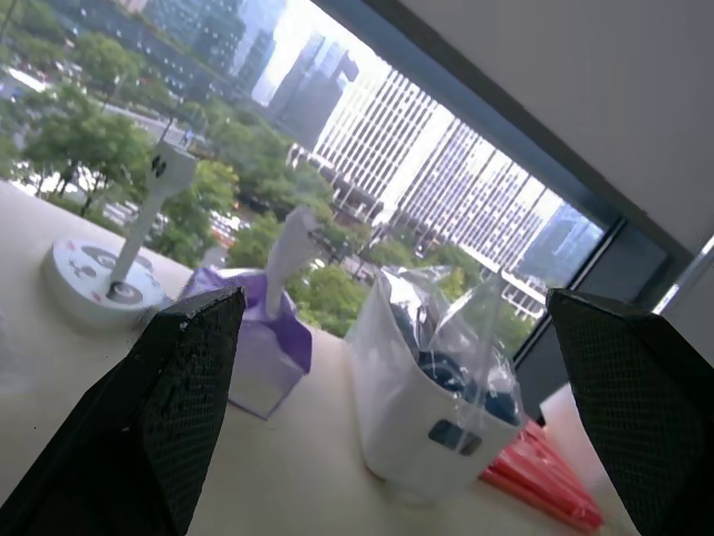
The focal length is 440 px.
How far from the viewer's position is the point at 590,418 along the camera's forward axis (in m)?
0.081

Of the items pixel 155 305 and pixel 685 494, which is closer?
pixel 685 494

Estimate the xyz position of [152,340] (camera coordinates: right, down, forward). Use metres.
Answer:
(-0.033, 0.011, 0.069)

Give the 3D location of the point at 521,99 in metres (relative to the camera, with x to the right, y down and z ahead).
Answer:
(0.303, -0.318, 0.819)

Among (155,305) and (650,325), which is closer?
(650,325)

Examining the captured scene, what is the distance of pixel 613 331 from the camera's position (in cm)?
7.7

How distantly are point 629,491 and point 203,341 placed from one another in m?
0.075

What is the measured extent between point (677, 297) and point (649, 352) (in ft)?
3.924

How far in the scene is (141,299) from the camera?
0.394 metres

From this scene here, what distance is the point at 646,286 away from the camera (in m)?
1.100

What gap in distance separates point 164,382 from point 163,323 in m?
0.013

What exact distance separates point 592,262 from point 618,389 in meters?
1.163

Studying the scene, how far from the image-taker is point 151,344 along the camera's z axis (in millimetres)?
68

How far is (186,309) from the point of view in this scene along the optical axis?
0.078 m

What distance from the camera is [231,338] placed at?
0.093 m

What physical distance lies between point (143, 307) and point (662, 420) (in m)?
0.395

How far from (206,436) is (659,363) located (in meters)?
0.075

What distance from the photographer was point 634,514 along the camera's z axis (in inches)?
2.80

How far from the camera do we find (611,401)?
0.250ft

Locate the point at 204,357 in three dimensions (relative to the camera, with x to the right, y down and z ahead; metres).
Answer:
(-0.027, 0.015, 0.076)
